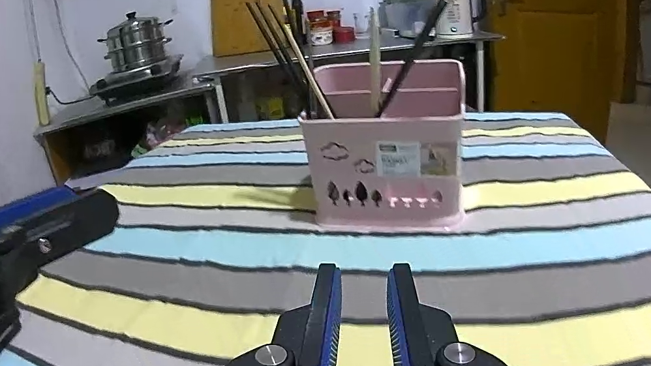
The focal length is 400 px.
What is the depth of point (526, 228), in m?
0.342
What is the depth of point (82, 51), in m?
1.450
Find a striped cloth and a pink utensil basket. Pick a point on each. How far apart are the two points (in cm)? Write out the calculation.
Striped cloth: pixel (567, 267), depth ≈ 28.6 cm
Pink utensil basket: pixel (390, 172), depth ≈ 35.5 cm
Difference across the image ≈ 15.9 cm
Depth difference = 35.5 - 28.6 = 6.9 cm
Straight-line distance = √(difference across the image² + depth difference²) = √(15.9² + 6.9²) = 17.3 cm
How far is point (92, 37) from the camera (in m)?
1.445
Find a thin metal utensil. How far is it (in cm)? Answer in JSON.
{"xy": [397, 84], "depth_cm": 32.0}
